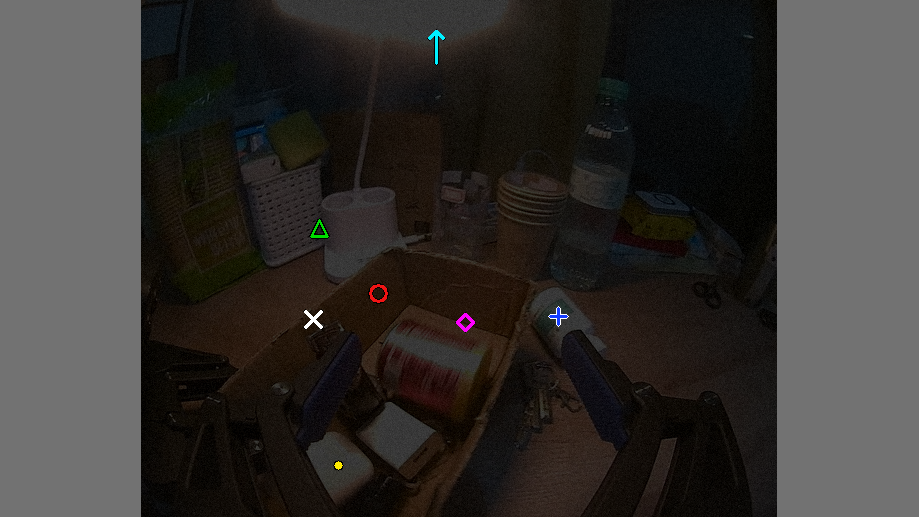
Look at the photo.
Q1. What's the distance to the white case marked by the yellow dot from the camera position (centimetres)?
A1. 11.3 cm.

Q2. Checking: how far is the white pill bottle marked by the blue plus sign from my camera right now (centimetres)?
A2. 21.1 cm.

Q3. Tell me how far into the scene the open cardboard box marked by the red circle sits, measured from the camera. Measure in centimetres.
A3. 21.9 cm.

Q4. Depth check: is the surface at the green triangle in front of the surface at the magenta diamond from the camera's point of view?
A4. No.

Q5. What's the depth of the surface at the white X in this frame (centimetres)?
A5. 16.1 cm.

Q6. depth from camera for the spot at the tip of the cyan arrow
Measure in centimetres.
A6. 28.2 cm.

